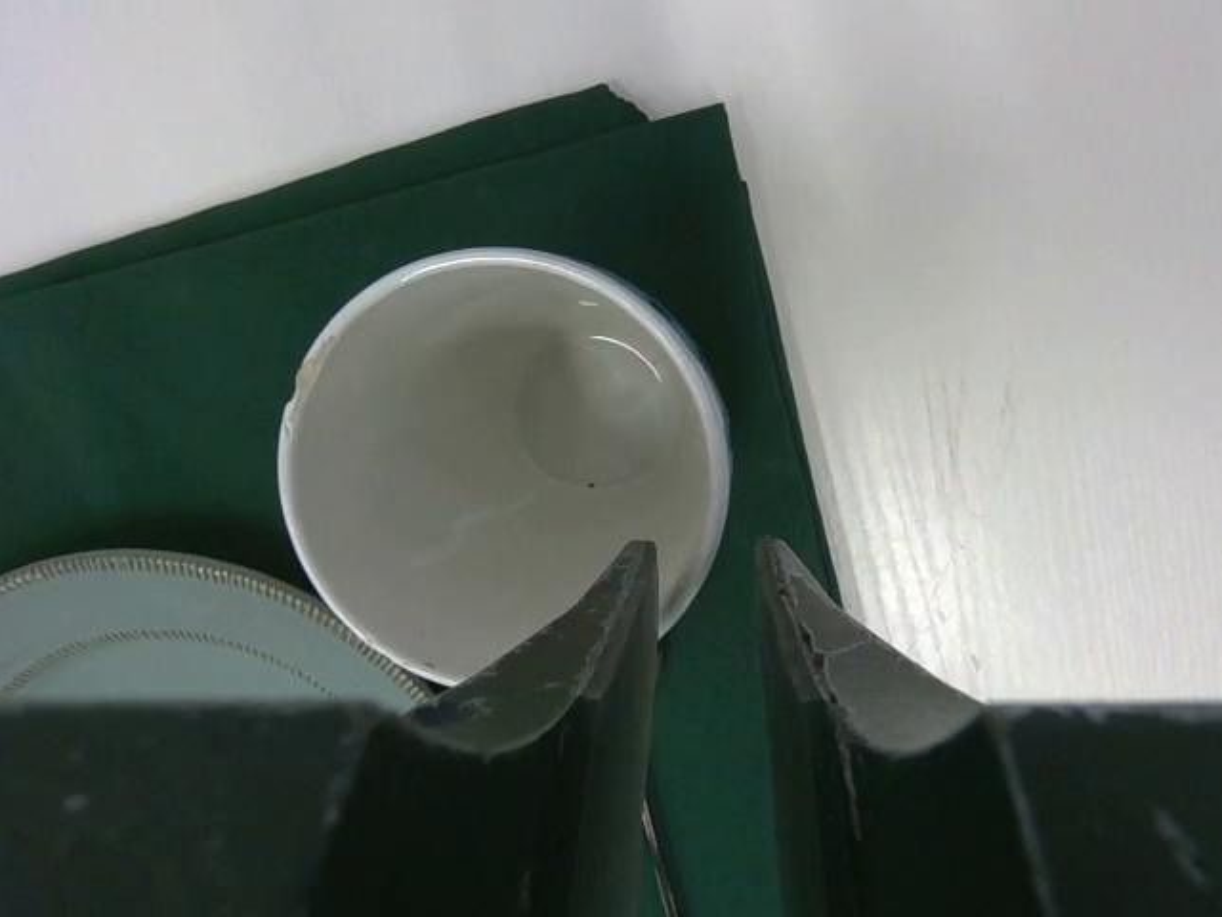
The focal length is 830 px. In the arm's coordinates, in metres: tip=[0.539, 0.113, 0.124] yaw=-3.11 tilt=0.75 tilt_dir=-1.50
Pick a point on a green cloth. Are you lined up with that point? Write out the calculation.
Green cloth: pixel (100, 367)
Going straight down, the gripper lands at: (708, 528)
Error right in the picture ≈ -0.191 m
Error up in the picture ≈ 0.031 m
Picture right, in the arm's axes = (cos(yaw), sin(yaw)) = (cos(-3.11), sin(-3.11)) = (-1.000, -0.032)
Picture up, in the arm's axes = (-sin(yaw), cos(yaw)) = (0.032, -1.000)
Move = error right * picture right + error up * picture up = -0.191 * (-1.000, -0.032) + 0.031 * (0.032, -1.000) = (0.192, -0.025) m
Goal = tip + move = (0.539, 0.113) + (0.192, -0.025) = (0.731, 0.088) m
Length of the move = sqrt(0.192^2 + (-0.025)^2) = 0.194 m
Lined up (within 0.02 m)? 0.194 >= 0.02, so no
